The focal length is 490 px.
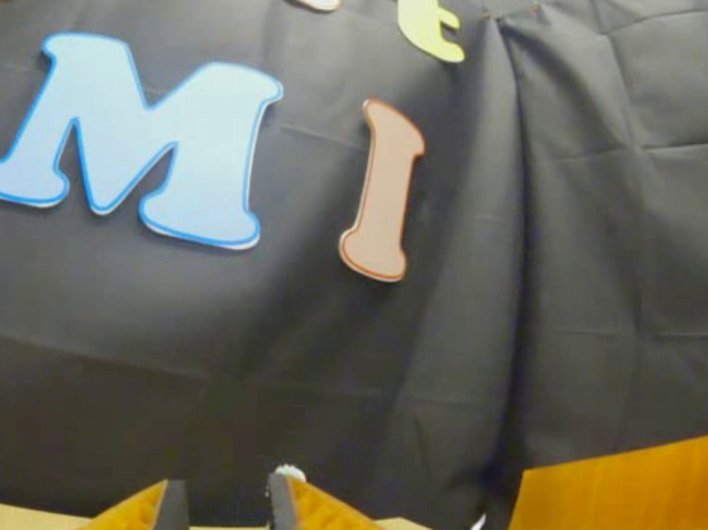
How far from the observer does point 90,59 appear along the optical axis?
0.608 meters

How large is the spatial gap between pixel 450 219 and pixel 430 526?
718 mm

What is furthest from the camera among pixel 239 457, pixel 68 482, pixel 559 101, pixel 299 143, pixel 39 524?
pixel 559 101

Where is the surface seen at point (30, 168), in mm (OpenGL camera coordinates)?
(-435, 155, -538)

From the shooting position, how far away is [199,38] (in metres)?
0.719

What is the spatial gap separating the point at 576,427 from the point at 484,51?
1051 millimetres

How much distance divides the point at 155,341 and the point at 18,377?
195 mm

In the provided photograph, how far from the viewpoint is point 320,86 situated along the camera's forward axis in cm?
84.1

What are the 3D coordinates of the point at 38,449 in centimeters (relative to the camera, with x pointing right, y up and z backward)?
(-38.7, -27.7, -47.4)

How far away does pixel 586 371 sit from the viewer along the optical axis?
2.907 feet

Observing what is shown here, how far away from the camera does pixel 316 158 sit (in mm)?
805

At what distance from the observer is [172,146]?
66.7 centimetres

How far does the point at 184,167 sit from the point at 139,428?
0.437m

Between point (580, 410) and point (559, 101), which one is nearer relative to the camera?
point (580, 410)

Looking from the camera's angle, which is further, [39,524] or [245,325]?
[245,325]

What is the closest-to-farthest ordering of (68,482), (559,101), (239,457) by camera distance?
(68,482) → (239,457) → (559,101)

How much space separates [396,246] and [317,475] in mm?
467

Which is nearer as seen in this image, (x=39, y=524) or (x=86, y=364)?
(x=39, y=524)

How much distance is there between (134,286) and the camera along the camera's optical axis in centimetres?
59.5

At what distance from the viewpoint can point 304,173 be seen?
78.6 centimetres

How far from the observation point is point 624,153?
0.952m

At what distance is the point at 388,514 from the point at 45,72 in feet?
3.434

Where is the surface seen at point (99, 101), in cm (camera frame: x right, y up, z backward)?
(-36.8, 28.7, -61.0)
